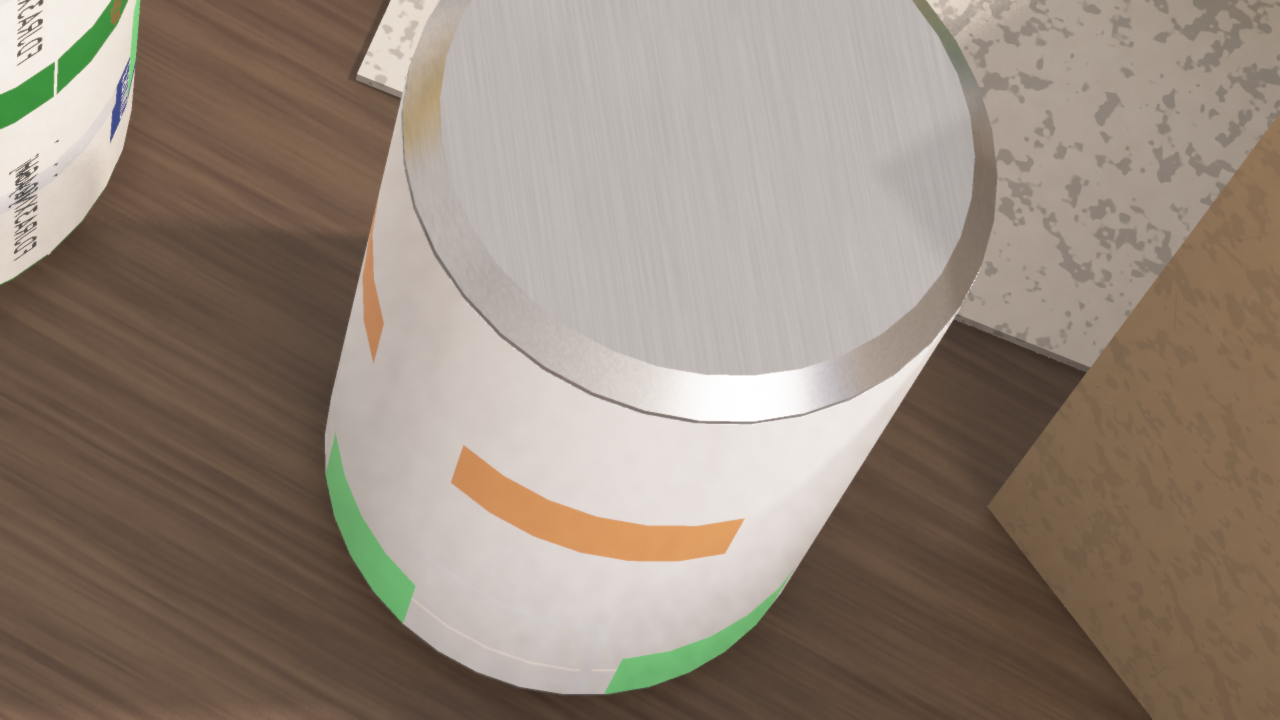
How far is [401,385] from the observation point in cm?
41.9

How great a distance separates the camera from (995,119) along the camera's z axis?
53.0 centimetres

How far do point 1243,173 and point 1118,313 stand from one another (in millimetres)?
120

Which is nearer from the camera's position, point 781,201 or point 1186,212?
point 781,201

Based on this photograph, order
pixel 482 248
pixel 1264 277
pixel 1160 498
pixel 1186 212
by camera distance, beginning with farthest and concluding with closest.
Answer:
pixel 1186 212, pixel 1160 498, pixel 1264 277, pixel 482 248

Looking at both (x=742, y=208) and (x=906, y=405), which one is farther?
(x=906, y=405)

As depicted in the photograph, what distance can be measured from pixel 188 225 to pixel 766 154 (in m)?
0.134

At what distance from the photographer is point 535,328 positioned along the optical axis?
0.381 meters

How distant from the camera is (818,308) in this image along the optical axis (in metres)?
0.386

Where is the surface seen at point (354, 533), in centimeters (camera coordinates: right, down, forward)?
(-4.1, 2.5, 46.9)

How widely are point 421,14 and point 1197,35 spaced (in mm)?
130

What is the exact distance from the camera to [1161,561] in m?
0.464

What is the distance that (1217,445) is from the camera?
436 mm

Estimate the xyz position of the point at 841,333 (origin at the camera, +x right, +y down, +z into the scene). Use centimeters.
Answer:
(2.4, -0.3, 38.6)

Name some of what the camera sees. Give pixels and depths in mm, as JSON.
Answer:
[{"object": "can", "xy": [643, 316], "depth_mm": 382}]

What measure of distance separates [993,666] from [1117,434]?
0.052 metres

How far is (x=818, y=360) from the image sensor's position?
38.4 cm

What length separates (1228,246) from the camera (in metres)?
0.410
